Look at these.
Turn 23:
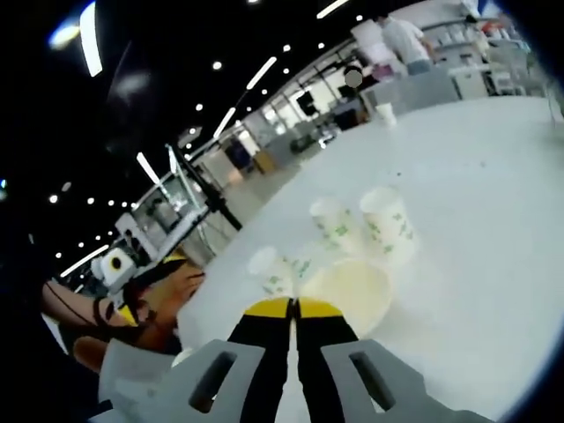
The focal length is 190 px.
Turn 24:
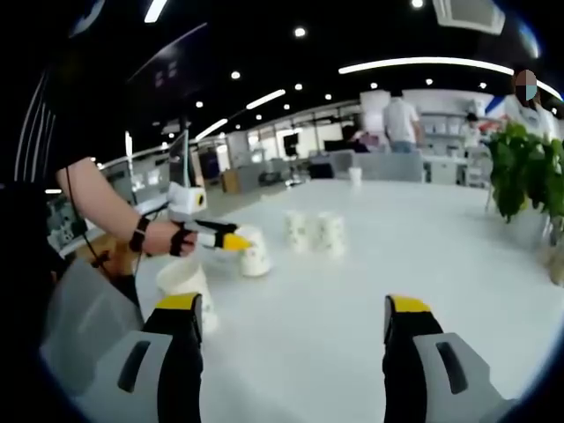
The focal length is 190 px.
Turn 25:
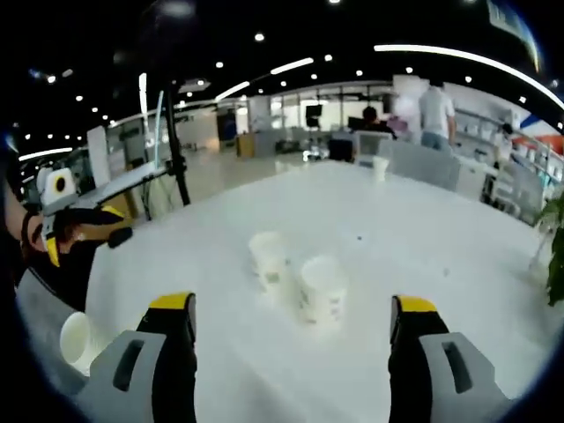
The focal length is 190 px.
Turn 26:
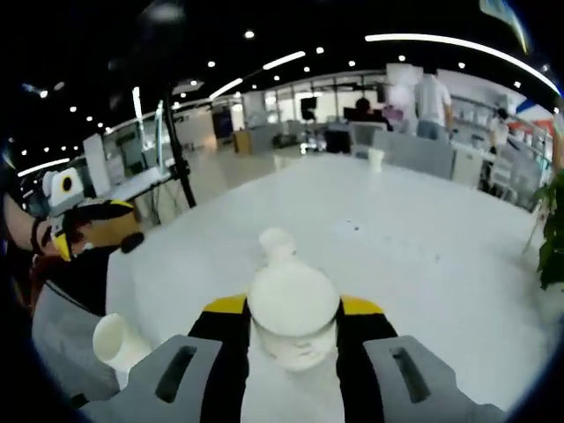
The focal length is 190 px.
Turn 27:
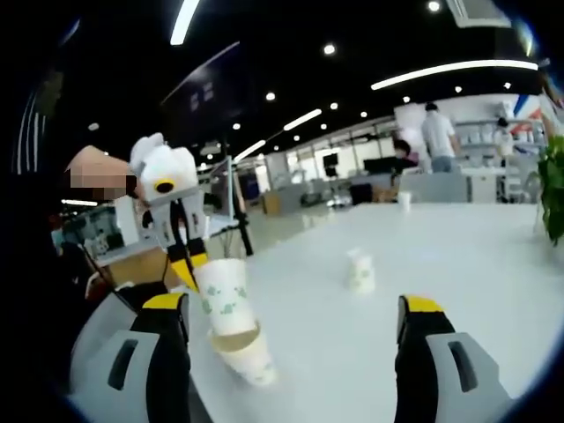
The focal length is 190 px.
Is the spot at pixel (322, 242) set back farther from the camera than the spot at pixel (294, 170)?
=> No.
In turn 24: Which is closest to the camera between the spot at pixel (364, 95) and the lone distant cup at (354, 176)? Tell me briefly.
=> Going with the lone distant cup at (354, 176).
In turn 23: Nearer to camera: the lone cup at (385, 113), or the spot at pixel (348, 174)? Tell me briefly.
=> the spot at pixel (348, 174)
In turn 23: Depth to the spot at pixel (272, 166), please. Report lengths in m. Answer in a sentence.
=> It's roughly 5.46 meters from the lens.
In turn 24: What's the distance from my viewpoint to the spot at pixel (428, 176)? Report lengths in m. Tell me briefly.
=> 2.07 meters, roughly.
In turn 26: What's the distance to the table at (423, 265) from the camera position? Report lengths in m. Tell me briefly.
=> Roughly 0.28 meters from the viewpoint.
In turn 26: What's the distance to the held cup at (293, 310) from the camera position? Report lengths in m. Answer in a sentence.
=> I'd say 0.09 meters.
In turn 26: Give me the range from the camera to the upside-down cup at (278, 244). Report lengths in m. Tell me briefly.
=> 0.27 meters or so.
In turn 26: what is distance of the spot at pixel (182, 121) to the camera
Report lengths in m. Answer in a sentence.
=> The spot at pixel (182, 121) sits about 4.61 meters away.
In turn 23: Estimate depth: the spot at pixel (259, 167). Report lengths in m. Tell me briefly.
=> Roughly 5.45 meters.
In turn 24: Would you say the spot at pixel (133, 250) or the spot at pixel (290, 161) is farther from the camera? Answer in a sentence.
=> The spot at pixel (290, 161) is more distant.
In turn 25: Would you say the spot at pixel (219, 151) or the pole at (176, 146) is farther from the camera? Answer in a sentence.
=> The spot at pixel (219, 151) sits farther back.
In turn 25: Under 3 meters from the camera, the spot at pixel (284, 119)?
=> No.
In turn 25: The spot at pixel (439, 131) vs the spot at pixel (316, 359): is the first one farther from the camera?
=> Yes.
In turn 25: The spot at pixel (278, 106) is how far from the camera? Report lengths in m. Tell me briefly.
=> Approximately 4.96 meters.
